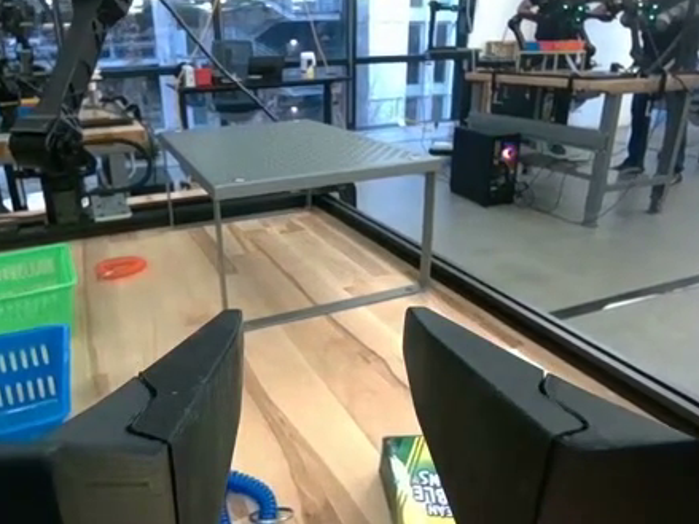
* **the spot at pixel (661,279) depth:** 8.5 ft
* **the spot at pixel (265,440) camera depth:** 1.1 ft
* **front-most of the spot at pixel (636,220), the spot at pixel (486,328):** the spot at pixel (486,328)
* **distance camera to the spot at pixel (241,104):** 14.5 ft
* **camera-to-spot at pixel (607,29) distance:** 11.2 ft
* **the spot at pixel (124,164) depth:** 5.6 ft
